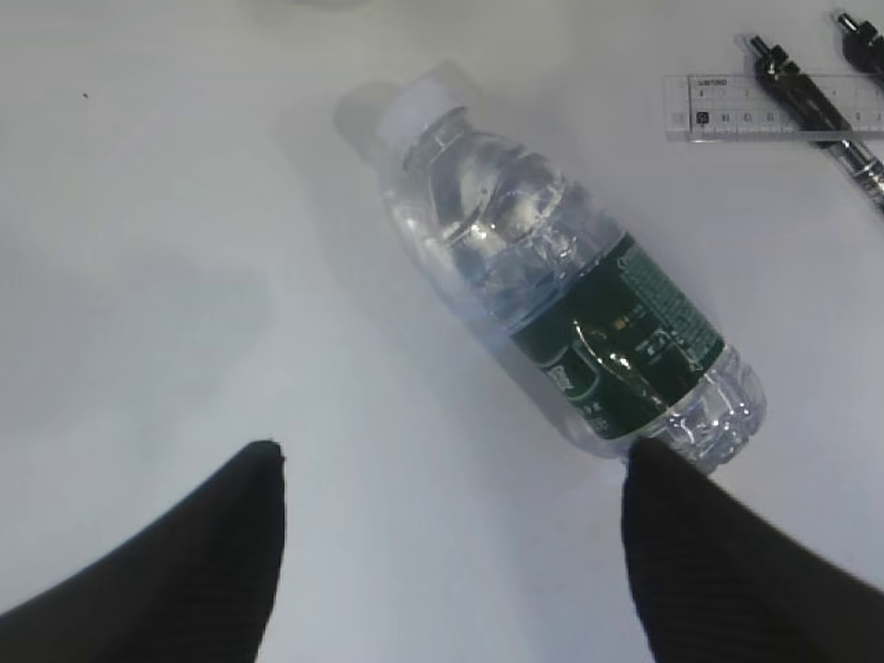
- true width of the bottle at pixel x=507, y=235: 0.06 metres.
